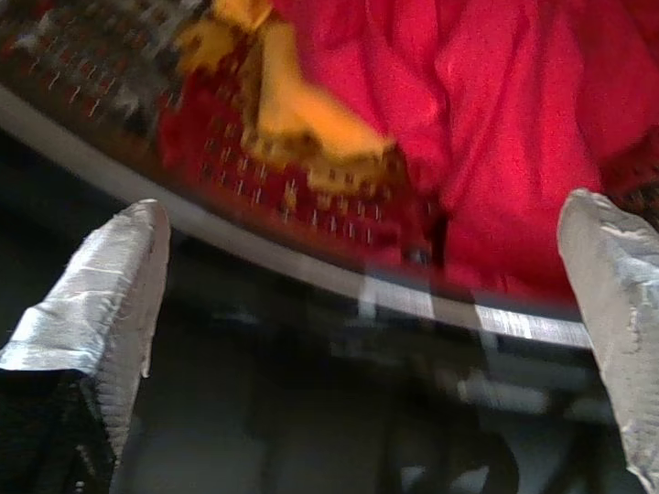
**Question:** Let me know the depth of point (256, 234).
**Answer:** 23.0 cm

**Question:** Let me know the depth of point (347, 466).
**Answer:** 20.5 cm

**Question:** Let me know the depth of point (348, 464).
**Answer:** 20.5 cm

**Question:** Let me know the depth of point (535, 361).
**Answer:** 22.2 cm

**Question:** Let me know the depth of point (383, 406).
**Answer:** 21.4 cm

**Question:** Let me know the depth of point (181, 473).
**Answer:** 18.9 cm

